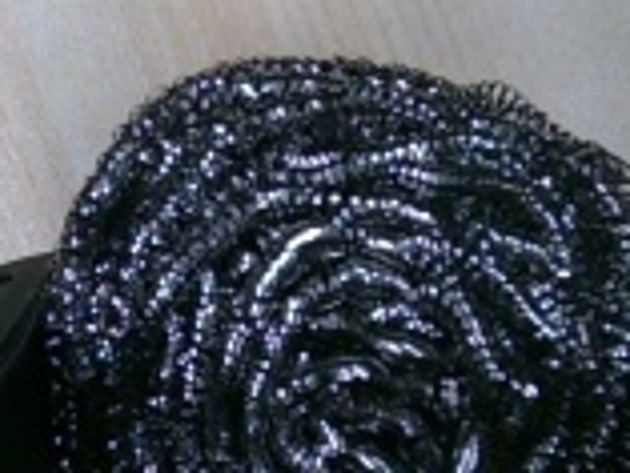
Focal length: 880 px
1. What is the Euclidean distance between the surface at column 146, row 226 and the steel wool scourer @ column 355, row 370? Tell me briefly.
Around 2.0 cm.
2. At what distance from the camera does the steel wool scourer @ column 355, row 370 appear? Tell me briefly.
6.8 cm or so.
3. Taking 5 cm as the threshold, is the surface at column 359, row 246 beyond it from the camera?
yes
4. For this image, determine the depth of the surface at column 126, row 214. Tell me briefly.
The depth is 7.2 cm.
